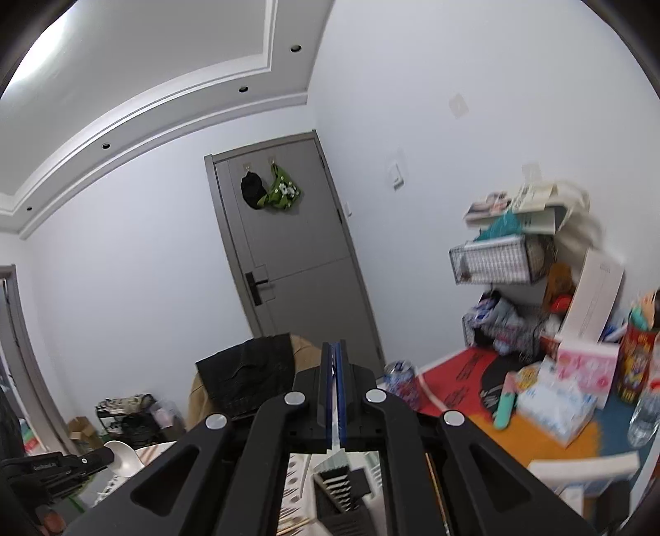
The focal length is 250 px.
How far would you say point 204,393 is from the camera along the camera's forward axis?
63.1cm

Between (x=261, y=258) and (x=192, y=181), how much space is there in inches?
31.54

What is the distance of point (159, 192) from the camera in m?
1.508

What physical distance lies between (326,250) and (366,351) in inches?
33.29

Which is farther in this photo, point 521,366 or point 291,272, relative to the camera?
point 291,272

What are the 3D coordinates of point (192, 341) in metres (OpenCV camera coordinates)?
(-1.000, 0.428, 1.622)

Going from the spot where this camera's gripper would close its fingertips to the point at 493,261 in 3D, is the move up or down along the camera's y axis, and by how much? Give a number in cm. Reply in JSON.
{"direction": "up", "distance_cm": 8.5}

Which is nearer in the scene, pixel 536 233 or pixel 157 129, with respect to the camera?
pixel 536 233

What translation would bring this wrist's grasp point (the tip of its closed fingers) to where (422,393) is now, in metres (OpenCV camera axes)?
(0.215, 0.222, 0.395)

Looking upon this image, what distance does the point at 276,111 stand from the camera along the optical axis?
1.685 m

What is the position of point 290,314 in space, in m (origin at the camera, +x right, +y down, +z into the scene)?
(-0.284, 0.230, 1.787)

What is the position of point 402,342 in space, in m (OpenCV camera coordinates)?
(0.460, 0.378, 1.538)

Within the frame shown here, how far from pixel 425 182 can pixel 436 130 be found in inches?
8.44

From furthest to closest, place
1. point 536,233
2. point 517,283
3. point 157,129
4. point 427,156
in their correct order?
1. point 157,129
2. point 427,156
3. point 517,283
4. point 536,233

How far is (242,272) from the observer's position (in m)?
1.694

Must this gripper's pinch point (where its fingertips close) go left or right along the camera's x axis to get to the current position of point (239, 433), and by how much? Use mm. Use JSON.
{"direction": "left", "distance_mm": 27}

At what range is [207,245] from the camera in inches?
64.06

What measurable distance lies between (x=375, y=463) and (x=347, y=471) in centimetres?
15.2

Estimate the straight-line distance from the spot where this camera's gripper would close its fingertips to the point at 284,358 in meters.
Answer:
0.625

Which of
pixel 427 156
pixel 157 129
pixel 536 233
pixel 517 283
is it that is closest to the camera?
pixel 536 233

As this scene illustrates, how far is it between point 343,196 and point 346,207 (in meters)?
0.084

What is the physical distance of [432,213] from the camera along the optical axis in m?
0.888

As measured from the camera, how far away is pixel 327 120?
4.831ft

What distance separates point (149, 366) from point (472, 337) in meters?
2.081

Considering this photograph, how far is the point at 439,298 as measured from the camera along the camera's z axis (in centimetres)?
101.9

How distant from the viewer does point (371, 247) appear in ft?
5.083

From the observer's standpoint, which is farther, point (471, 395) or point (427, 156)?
point (427, 156)
